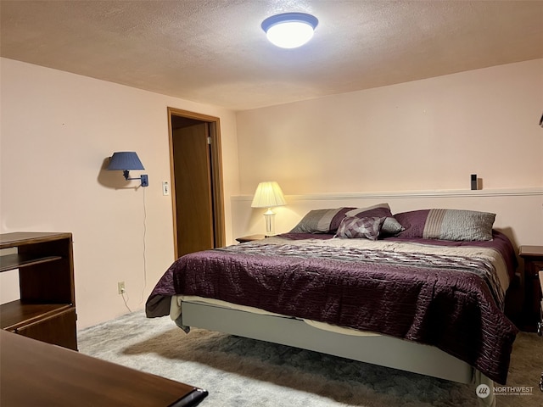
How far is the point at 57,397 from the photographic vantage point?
0.64 metres

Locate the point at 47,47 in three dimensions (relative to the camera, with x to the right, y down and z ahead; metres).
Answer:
(-1.49, -1.03, 2.49)

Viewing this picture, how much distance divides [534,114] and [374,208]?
1534 millimetres

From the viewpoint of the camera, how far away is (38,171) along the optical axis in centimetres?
283

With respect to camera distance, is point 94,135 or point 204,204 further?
point 204,204

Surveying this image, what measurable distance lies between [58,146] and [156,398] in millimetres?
2887

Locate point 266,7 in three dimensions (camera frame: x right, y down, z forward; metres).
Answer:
(-0.03, -1.06, 2.03)

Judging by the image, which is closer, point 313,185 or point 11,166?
point 11,166

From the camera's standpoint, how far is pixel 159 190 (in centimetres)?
383

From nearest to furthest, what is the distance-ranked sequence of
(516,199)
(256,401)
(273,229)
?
1. (256,401)
2. (516,199)
3. (273,229)

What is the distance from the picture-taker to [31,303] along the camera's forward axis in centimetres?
253

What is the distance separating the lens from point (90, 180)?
10.5 ft

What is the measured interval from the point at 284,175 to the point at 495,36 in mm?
2527

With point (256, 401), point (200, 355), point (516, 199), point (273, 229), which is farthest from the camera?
point (273, 229)

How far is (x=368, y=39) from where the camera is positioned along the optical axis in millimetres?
2529

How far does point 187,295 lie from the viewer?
259 cm

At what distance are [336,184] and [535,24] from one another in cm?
224

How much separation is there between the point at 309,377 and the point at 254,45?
7.07ft

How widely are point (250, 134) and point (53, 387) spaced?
4.27m

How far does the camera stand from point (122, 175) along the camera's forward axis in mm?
3465

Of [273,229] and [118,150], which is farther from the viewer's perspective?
[273,229]

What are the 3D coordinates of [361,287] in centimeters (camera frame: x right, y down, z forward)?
(47, 44, 196)

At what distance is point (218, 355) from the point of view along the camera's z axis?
2.54m
